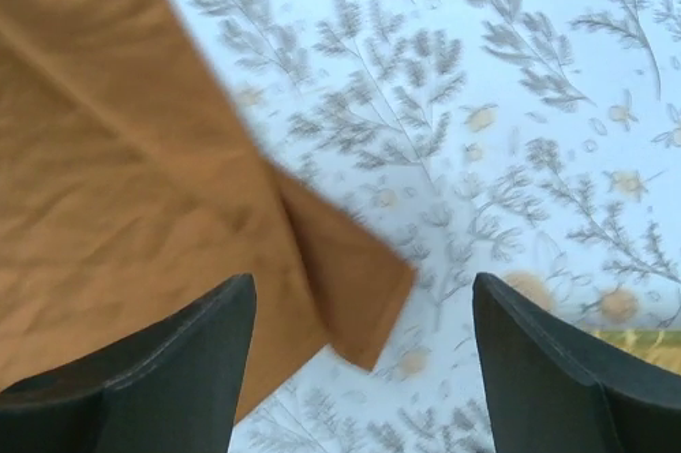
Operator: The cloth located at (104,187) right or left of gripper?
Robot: left
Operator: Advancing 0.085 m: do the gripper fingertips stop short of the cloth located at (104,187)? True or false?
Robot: True.
